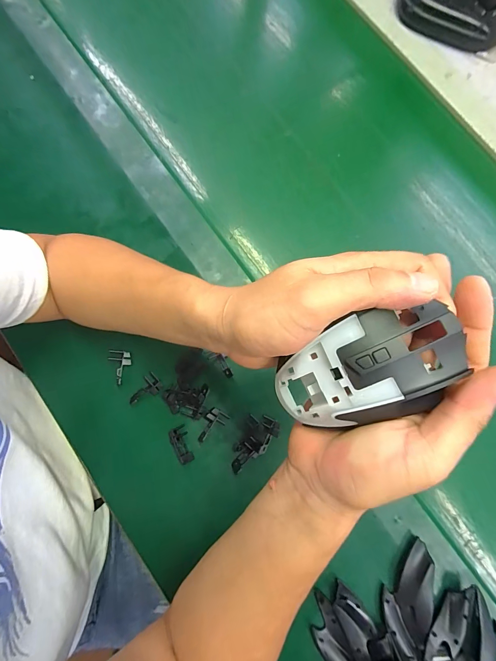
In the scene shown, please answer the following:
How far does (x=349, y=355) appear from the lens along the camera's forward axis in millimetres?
179

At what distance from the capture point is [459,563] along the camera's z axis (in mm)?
370

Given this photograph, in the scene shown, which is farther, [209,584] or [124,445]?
[124,445]

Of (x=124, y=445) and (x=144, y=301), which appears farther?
(x=124, y=445)

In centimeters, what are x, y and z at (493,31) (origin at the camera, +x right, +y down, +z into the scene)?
(35.9, -43.7, 46.4)

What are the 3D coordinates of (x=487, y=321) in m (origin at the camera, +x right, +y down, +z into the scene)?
(0.133, -0.005, 0.177)

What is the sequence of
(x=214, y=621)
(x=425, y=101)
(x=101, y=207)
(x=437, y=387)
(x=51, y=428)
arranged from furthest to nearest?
1. (x=425, y=101)
2. (x=101, y=207)
3. (x=51, y=428)
4. (x=214, y=621)
5. (x=437, y=387)

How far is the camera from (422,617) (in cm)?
34.6

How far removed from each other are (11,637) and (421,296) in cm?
35.7

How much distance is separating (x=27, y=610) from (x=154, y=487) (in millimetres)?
175

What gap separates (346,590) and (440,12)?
77.4cm

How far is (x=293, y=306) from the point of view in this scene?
171 millimetres

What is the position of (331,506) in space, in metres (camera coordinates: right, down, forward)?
(0.053, 0.112, 0.201)

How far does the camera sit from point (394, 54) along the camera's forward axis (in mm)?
479

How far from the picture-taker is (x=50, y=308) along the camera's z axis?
0.331m

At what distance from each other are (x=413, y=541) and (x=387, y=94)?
0.642 m

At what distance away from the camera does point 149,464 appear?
435 mm

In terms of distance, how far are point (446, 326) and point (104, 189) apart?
44.2cm

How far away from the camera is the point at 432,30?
1.565ft

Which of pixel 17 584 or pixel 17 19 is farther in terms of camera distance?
pixel 17 19

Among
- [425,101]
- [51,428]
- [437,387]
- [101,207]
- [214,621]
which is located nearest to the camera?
[437,387]

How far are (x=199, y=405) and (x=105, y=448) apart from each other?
0.164 metres

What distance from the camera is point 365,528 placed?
0.362m
